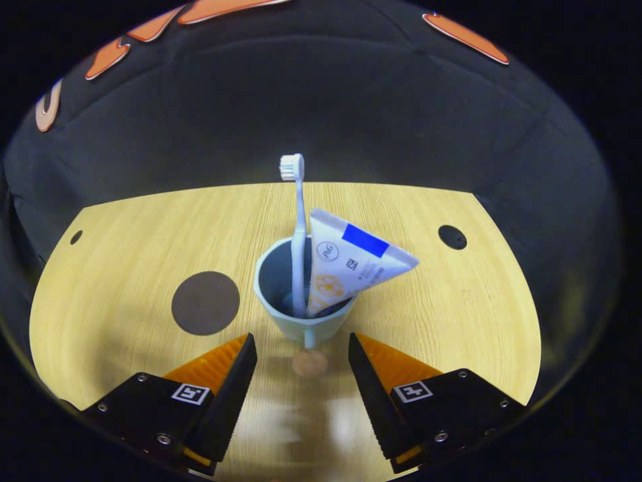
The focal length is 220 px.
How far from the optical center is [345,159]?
0.333 meters

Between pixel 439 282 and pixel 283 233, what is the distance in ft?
0.752

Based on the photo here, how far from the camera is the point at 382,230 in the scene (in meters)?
0.309

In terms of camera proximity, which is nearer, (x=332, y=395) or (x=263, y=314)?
(x=332, y=395)

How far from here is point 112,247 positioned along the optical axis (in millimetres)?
270

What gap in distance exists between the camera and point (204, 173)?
13.37 inches

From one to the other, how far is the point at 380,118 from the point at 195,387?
14.49 inches

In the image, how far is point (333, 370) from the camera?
0.179 meters

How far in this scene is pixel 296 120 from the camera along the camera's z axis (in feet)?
0.858

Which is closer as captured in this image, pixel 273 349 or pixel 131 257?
pixel 273 349

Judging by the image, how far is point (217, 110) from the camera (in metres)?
0.229

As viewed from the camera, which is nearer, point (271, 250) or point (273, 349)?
point (271, 250)

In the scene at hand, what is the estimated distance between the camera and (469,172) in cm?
33.3

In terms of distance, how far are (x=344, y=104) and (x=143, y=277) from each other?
40.7 centimetres

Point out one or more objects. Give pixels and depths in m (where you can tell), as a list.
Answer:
- worktop [136,268]: 0.246 m
- cup [303,304]

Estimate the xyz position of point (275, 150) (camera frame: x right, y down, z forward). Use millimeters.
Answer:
(-69, -166, 311)

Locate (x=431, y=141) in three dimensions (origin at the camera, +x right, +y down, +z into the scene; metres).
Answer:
(0.186, -0.184, 0.286)

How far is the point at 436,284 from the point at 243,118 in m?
0.372
